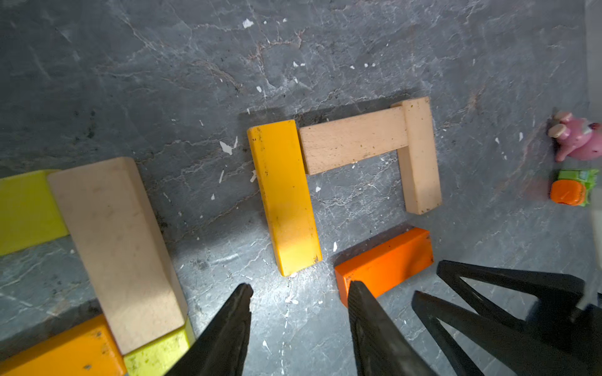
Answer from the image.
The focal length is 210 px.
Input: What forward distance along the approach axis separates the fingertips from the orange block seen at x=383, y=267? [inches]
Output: 2.1
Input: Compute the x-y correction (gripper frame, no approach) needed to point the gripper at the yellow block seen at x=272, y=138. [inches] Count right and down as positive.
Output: [-0.6, -2.0]
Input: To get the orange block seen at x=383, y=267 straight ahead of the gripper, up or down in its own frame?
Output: down
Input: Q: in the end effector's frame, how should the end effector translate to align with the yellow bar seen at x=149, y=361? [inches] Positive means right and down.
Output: [-3.1, +1.6]
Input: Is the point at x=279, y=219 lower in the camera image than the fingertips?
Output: no
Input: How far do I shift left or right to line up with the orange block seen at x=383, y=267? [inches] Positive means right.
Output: +2.5
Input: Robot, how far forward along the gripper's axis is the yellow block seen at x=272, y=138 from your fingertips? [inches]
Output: 2.4
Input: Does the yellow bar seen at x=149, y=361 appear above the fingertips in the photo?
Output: no
